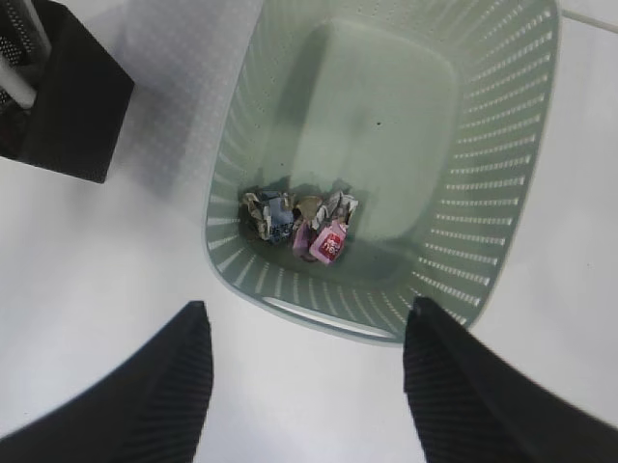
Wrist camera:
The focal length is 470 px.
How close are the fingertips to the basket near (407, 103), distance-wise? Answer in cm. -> Approximately 24.1 cm
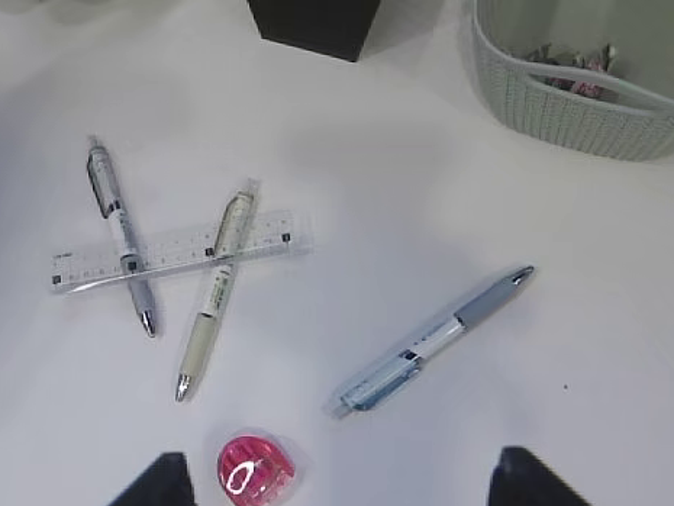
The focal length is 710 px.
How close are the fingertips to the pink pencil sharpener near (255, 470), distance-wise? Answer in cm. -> Approximately 29.1 cm
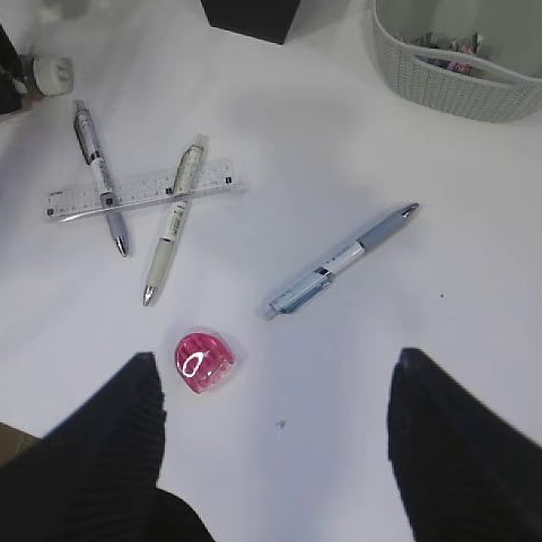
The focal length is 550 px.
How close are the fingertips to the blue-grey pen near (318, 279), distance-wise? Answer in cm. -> Approximately 30.1 cm
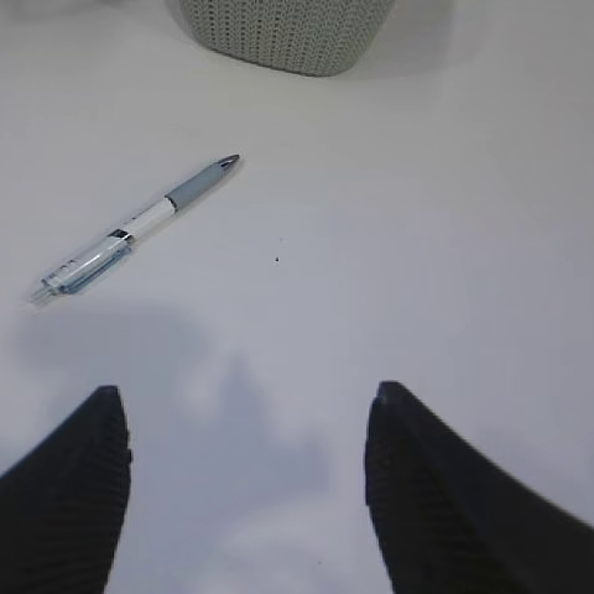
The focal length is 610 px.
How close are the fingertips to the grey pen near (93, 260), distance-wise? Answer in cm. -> Approximately 22.6 cm
